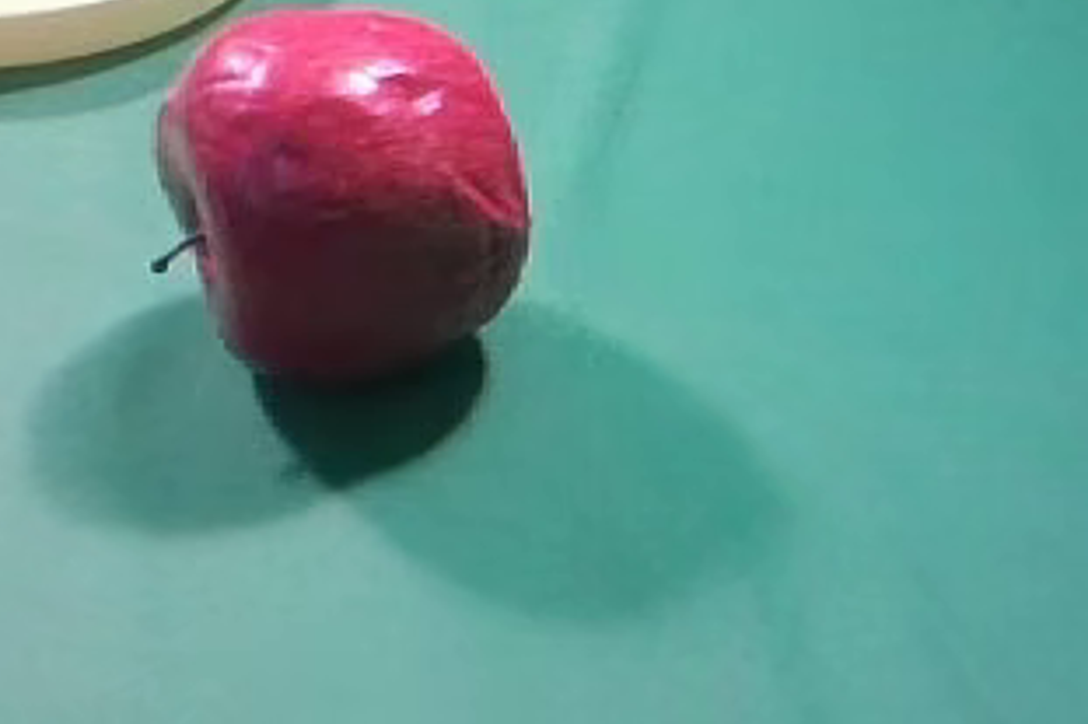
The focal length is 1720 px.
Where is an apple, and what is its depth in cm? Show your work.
Pixel: (341, 190)
Opposite edges: (287, 11), (414, 370)
Span in the image = sqrt((414 - 287)^2 + (370 - 11)^2) = 381 px
Actual span ≈ 7.9 cm
Depth = focal length * actual span / span in the image = 1720 * 7.9 / 381 = 35.7 cm
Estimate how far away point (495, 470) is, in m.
0.365
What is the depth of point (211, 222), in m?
0.349
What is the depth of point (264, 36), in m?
0.350
